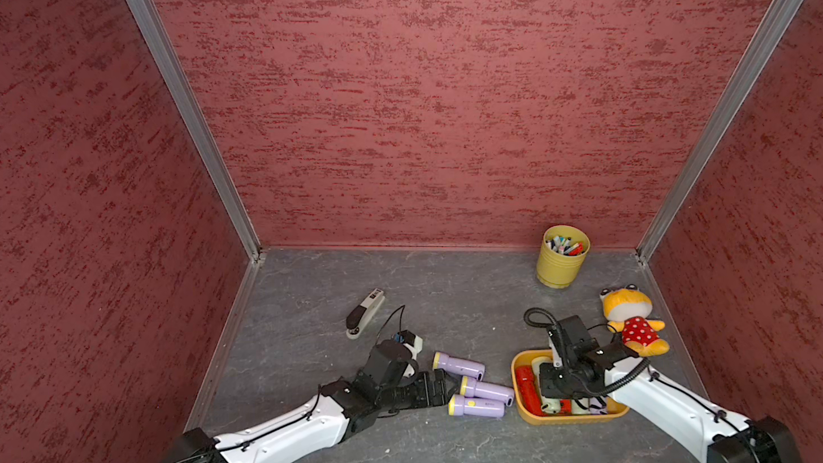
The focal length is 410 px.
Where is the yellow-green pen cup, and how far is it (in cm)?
(563, 251), 105.6 cm
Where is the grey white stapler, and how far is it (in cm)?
(373, 302), 105.9 cm
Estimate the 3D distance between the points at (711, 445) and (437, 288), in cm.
77.5
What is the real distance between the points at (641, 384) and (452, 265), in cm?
70.4
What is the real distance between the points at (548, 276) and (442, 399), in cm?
52.1
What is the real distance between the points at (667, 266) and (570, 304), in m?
0.320
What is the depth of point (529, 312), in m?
0.744
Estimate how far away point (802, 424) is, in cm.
74.8
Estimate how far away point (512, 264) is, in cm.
120.2
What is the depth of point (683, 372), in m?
1.002
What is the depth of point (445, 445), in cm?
87.1
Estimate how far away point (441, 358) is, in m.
0.958
